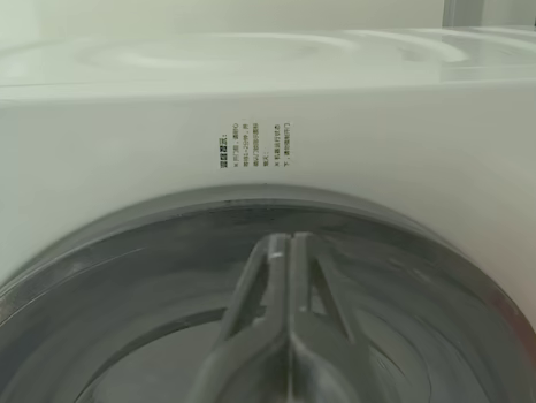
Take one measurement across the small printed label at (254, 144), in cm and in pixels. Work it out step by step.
True size ≈ 4.9 cm
Edges: (217, 144), (292, 144)
Apparent size = 292 - 217 = 75 px
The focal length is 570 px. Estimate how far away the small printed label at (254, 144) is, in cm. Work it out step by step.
Distance = focal length * true size / apparent size = 570 * 4.9 / 75 = 37.2 cm
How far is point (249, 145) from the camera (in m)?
0.378
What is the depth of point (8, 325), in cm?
38.1
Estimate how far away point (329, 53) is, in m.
0.507
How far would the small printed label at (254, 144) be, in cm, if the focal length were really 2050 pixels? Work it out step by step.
Distance = focal length * true size / apparent size = 2050 * 4.9 / 75 = 133.9 cm
